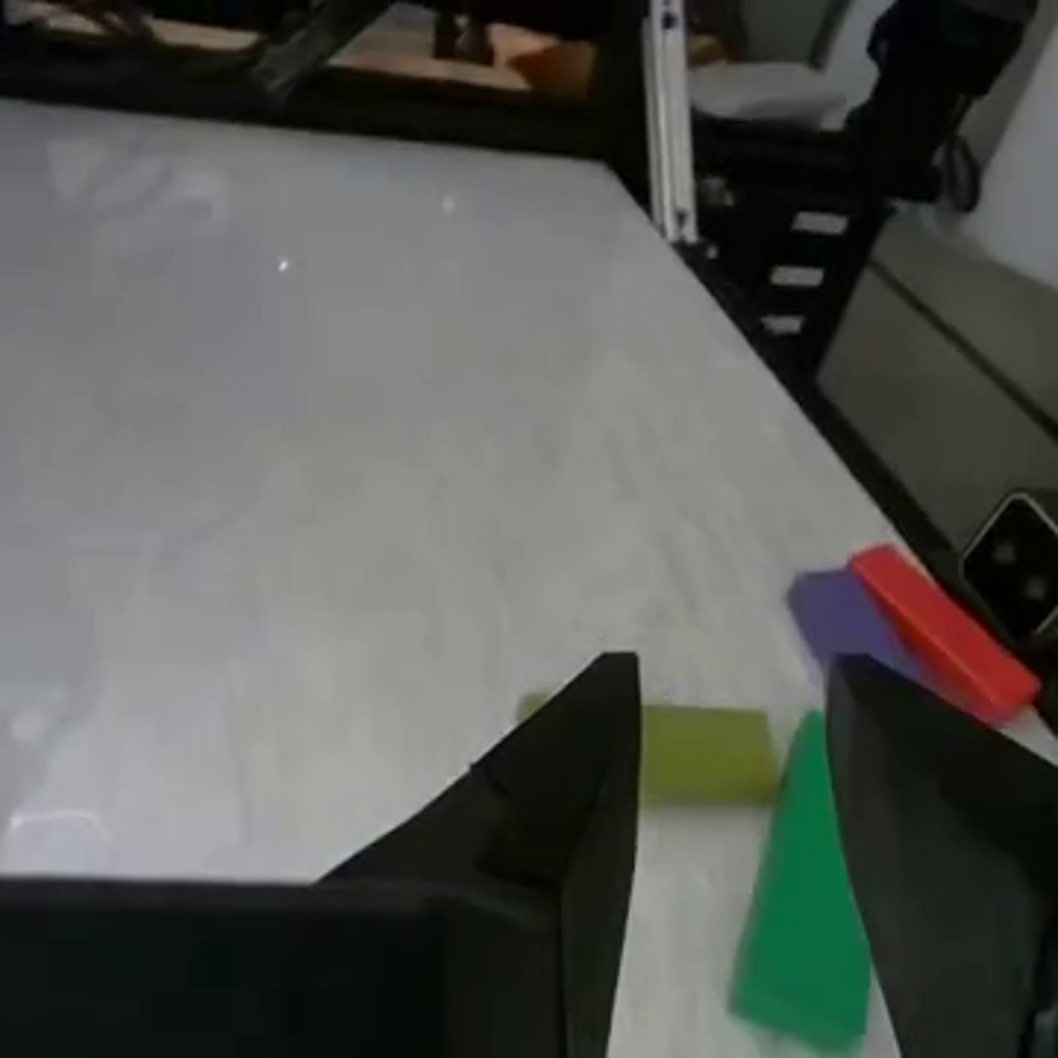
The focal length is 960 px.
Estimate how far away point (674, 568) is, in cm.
34.4
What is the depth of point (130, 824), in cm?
22.7
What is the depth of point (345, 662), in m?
0.277
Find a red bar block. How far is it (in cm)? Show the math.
Pixel: (980, 677)
Edge pixels: (854, 558), (1019, 713)
Size in pixels = √((1019 - 854)² + (713 - 558)²) = 226 px
Physical size ≈ 7.6 cm
Depth = focal length · physical size / size in pixels = 960 · 7.6 / 226 = 32.3 cm
